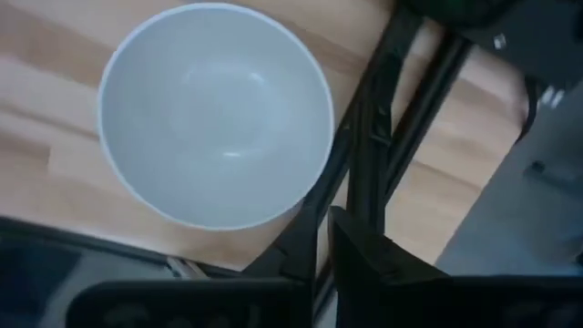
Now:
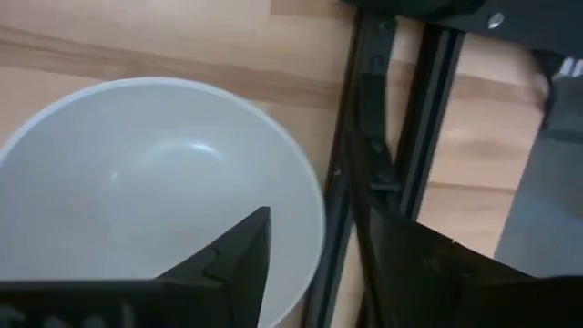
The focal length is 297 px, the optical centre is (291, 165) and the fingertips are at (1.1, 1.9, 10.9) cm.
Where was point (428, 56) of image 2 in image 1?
[440, 57]
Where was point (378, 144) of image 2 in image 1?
[384, 110]
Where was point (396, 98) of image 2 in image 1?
[407, 84]
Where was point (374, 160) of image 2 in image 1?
[378, 119]
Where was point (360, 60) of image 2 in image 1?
[387, 43]
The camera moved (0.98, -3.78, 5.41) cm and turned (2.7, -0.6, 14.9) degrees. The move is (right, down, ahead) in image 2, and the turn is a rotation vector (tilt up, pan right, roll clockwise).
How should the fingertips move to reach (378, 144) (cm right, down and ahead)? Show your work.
In image 1: (384, 110)
Lens distortion: small
Corrected for the turn = (384, 110) rotated by (-2.7, 0.6, -14.9) degrees = (371, 102)
Parallax in y = 102 − 144 = -42 px
Pixels from centre = 102 − 165 = -63 px
Depth = (focal length × move down − pixels from centre × move ahead) / parallax = (297 × (-3.78) − (-63) × 5.41) / (-42) = (-1122.66 − (-340.83)) / (-42) = -781.83 / (-42) = 18.6 cm
Right of the camera = (x − centre x) × depth / focal length = (378 − 291) × 18.6 / 297 = 5.4 cm
Down from the camera = (y − centre y) × depth / focal length = (144 − 165) × 18.6 / 297 = -1.3 cm
Offset = (right, down, depth) − fingertips = (5.4, -1.3, 18.6) − (1.1, 1.9, 10.9) = (4.3, -3.2, 7.7) cm
Between the fingers? no
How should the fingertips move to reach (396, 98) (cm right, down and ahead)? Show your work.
In image 1: (407, 84)
Lens distortion: small
Corrected for the turn = (407, 84) rotated by (-2.7, 0.6, -14.9) degrees = (386, 71)
Parallax in y = 71 − 98 = -27 px
Pixels from centre = 71 − 165 = -94 px
Depth = (focal length × move down − pixels from centre × move ahead) / parallax = (297 × (-3.78) − (-94) × 5.41) / (-27) = (-1122.66 − (-508.54)) / (-27) = -614.12 / (-27) = 22.7 cm
Right of the camera = (x − centre x) × depth / focal length = (396 − 291) × 22.7 / 297 = 8.0 cm
Down from the camera = (y − centre y) × depth / focal length = (98 − 165) × 22.7 / 297 = -5.1 cm
Offset = (right, down, depth) − fingertips = (8.0, -5.1, 22.7) − (1.1, 1.9, 10.9) = (6.9, -7.0, 11.8) cm
Between the fingers? no
